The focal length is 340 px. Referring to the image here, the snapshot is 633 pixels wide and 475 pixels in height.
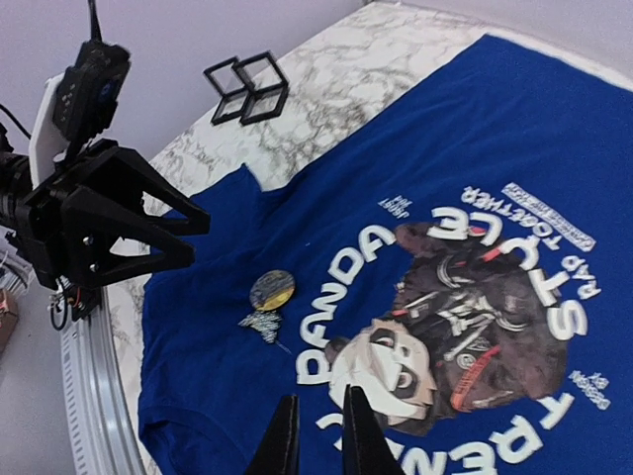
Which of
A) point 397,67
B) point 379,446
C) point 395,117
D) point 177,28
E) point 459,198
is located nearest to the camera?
point 379,446

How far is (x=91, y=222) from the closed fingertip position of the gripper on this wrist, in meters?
0.152

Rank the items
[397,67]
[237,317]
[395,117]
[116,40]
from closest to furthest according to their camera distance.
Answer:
[237,317]
[395,117]
[397,67]
[116,40]

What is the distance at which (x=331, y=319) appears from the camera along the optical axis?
0.265 metres

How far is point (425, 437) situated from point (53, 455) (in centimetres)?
47.7

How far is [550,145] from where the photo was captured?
0.263 meters

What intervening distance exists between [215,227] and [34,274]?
562 millimetres

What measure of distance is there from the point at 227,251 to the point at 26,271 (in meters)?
0.629

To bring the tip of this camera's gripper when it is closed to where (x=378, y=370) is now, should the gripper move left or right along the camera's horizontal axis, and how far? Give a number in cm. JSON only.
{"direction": "right", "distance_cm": 5.0}

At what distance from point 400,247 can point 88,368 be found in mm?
414

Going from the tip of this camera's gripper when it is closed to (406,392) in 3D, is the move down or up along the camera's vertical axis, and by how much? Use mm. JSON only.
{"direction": "down", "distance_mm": 58}

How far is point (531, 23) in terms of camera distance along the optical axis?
35.9 cm

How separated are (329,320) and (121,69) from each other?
22.7 centimetres

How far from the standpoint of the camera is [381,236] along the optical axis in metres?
0.286

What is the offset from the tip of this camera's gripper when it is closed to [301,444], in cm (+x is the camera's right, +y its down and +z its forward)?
(-0.6, 10.2, 12.5)

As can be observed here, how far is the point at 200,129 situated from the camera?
561 mm

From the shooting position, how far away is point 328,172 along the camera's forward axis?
14.01 inches

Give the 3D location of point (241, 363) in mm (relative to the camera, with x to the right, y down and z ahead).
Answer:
(-57, 109, 274)

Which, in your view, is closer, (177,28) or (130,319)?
(130,319)

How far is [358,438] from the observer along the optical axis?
69 mm

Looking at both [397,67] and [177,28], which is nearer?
[397,67]

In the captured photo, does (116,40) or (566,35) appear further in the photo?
(116,40)

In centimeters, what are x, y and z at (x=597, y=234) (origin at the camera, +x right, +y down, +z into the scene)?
(23.3, -0.1, 20.6)

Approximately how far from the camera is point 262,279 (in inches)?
12.22

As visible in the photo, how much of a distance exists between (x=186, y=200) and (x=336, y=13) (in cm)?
65.5

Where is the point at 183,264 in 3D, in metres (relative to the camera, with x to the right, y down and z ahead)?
(-0.075, 0.017, 0.194)

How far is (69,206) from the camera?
0.154 metres
